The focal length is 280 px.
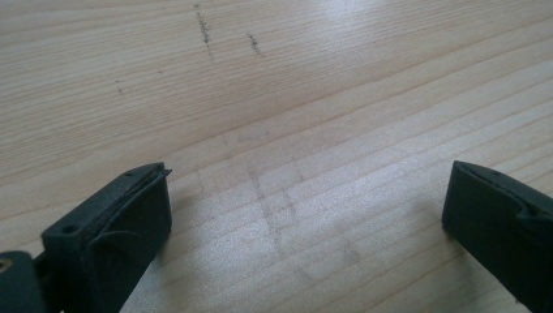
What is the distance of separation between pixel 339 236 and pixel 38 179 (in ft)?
0.37

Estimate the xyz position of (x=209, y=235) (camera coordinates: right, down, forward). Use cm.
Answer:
(-2.3, 2.7, 9.7)

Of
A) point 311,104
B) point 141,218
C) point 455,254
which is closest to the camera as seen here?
point 141,218

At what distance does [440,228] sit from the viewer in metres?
0.10

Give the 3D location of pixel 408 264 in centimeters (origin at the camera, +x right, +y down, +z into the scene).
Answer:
(4.4, 3.5, 9.3)

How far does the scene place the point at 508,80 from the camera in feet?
0.42

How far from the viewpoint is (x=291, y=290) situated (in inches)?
3.50

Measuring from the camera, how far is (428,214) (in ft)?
0.33

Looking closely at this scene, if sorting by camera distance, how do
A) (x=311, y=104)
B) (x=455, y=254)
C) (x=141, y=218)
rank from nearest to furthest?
(x=141, y=218)
(x=455, y=254)
(x=311, y=104)

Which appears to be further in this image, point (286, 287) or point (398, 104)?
point (398, 104)

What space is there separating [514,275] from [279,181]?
69 mm

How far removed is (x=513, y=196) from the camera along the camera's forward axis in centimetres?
6.4

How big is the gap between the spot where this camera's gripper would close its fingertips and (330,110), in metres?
0.03

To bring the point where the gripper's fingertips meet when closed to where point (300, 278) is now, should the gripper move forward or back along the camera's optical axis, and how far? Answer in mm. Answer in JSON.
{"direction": "back", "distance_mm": 23}

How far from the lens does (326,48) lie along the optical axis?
0.14 metres

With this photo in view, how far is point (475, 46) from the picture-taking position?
136 millimetres

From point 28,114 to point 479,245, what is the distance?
17.1 cm

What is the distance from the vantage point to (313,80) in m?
0.13

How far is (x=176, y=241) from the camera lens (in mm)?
96

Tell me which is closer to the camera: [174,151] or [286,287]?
[286,287]

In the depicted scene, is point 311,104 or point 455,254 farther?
point 311,104

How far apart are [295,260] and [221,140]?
0.174ft

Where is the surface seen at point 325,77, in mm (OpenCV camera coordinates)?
(22, -36, 127)

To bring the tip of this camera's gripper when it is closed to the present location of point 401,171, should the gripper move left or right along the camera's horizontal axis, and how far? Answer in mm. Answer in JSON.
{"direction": "right", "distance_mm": 38}

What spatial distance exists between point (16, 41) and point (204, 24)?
9.2cm

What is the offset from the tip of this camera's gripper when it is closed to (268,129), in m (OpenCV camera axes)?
(-0.013, -0.018, 0.001)

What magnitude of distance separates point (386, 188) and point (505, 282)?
1.72 inches
